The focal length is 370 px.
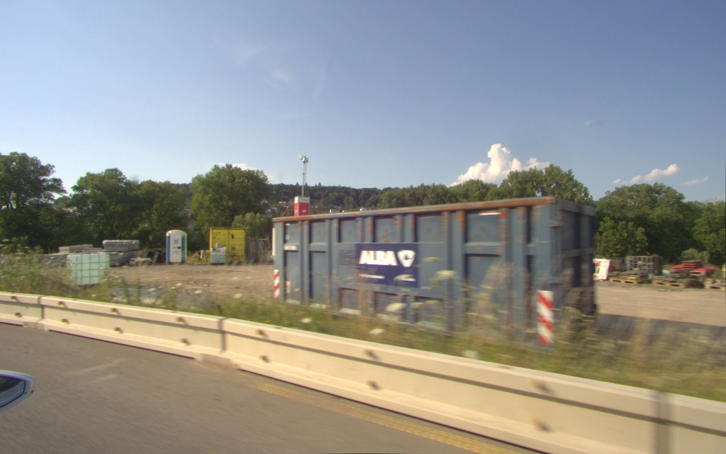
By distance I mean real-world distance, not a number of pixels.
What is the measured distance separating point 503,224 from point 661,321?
228 inches

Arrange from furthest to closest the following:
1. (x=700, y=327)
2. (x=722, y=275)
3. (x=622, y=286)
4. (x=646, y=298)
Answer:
1. (x=722, y=275)
2. (x=622, y=286)
3. (x=646, y=298)
4. (x=700, y=327)

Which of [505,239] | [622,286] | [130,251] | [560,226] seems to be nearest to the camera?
[560,226]

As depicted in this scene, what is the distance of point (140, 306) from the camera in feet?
16.9

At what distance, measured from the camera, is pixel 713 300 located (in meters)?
12.2

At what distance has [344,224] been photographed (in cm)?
775

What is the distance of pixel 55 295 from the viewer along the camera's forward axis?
22.2ft

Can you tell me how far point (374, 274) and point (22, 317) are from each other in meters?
6.05

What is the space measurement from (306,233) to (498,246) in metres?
4.50

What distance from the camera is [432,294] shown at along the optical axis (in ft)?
20.6

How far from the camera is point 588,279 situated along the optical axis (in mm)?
6363

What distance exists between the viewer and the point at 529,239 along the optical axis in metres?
5.25

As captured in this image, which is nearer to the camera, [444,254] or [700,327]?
[444,254]

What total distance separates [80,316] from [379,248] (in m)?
4.90

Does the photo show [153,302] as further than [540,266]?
Yes

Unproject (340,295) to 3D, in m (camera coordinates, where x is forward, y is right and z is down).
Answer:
(6.47, -0.41, 1.03)

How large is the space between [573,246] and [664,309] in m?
6.74

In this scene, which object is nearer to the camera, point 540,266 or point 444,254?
point 540,266

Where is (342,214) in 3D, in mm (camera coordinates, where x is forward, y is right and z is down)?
(7692, -434, -392)

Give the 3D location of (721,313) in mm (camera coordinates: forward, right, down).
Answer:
(9414, 9079, 1942)

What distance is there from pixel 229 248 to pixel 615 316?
80.4ft

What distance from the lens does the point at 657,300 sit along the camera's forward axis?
11799 mm

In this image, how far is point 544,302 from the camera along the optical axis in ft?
16.6
